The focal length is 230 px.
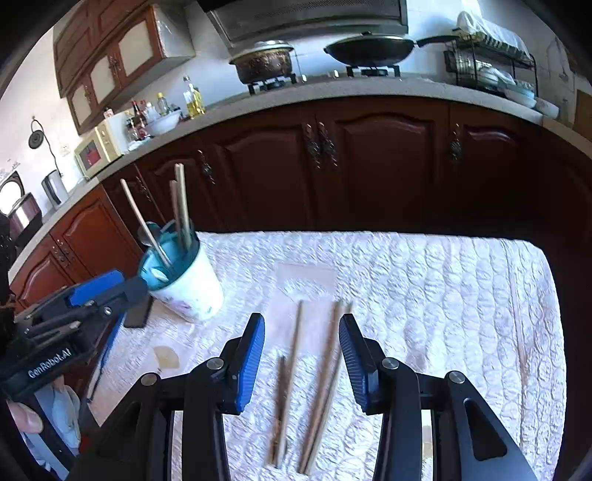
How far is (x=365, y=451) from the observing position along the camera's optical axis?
175 mm

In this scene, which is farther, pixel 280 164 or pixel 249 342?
pixel 280 164

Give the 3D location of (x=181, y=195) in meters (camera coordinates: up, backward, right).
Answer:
(0.099, -0.293, -0.170)

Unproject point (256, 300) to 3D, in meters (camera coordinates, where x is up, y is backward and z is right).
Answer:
(-0.060, -0.361, -0.067)

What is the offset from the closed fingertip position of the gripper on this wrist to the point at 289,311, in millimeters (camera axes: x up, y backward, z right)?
(-35, -203, -14)

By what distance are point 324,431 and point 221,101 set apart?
1.423 metres

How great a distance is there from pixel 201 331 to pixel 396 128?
686 mm

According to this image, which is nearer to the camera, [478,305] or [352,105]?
[478,305]

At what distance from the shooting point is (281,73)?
2.047 ft

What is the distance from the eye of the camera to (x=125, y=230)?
106.8 centimetres

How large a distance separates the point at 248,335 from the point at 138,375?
1.145 feet

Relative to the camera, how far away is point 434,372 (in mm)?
218

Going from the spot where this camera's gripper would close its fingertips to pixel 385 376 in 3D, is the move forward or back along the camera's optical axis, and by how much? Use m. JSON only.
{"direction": "back", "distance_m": 0.057}

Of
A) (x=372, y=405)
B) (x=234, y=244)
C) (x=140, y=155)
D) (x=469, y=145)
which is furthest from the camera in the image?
(x=140, y=155)

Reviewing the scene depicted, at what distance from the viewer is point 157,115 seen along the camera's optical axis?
0.898 metres

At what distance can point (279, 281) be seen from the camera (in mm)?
366

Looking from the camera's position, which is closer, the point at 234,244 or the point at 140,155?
the point at 234,244

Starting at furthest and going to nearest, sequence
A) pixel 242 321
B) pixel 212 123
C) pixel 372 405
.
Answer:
pixel 212 123, pixel 242 321, pixel 372 405

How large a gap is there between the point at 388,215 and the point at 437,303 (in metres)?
0.530

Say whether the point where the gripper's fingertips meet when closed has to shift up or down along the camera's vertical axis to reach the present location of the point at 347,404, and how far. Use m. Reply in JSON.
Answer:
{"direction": "down", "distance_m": 0.126}

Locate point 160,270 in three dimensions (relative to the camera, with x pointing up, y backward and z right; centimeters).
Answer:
(-1.2, -33.4, -23.1)

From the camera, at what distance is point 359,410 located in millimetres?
213

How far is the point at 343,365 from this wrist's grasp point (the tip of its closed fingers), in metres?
0.167

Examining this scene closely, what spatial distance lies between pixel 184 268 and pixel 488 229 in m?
0.962

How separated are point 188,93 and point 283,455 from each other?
1358 millimetres

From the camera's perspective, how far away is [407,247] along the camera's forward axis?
309mm

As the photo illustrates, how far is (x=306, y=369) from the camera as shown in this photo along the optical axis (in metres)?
0.265
